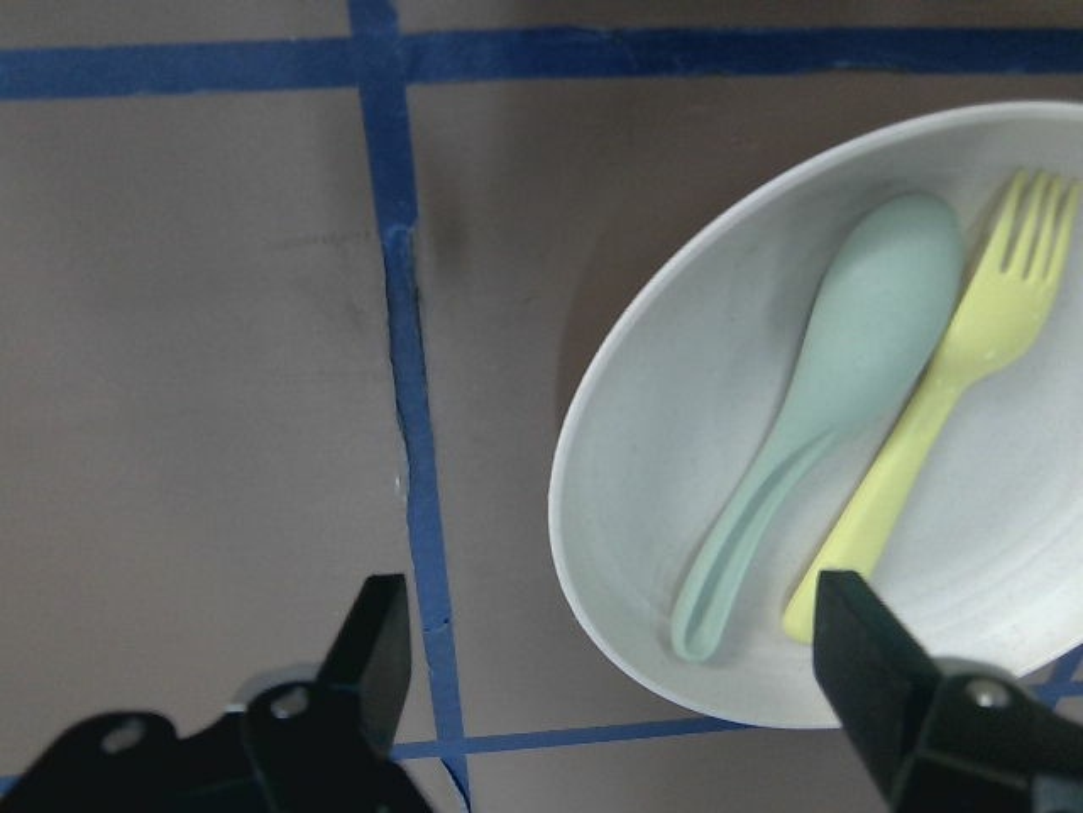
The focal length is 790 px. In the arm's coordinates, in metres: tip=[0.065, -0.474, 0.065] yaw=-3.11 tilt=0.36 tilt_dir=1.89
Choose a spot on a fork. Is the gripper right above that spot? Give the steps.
Fork: pixel (999, 320)
Spot straight below the gripper: (584, 461)
Offset right in the image ≈ 0.103 m
Offset up in the image ≈ 0.029 m
Image right, in the arm's axes = (cos(yaw), sin(yaw)) = (cos(-3.11), sin(-3.11)) = (-1.000, -0.032)
Image up, in the arm's axes = (-sin(yaw), cos(yaw)) = (0.032, -1.000)
Move = offset right × image right + offset up × image up = 0.103 × (-1.000, -0.032) + 0.029 × (0.032, -1.000) = (-0.102, -0.032) m
Target = tip + move = (0.065, -0.474) + (-0.102, -0.032) = (-0.037, -0.506) m
Distance to move = √((-0.102)² + (-0.032)²) = 0.107 m
Lined up (within 0.02 m)? 0.107 ≥ 0.02, so no
